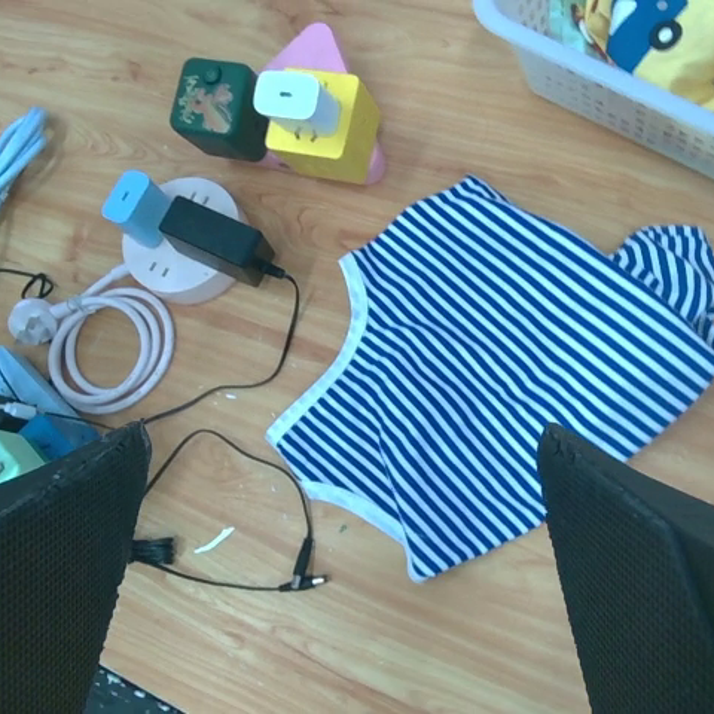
The side of the gripper that the black plug adapter at x=213, y=238 is on is the left.
From the fingertips, the distance to the striped cloth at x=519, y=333 comes to 30.7 cm.
The forward distance from the fingertips along the gripper's pointing direction to the black plug adapter at x=213, y=238 is 27.0 cm.
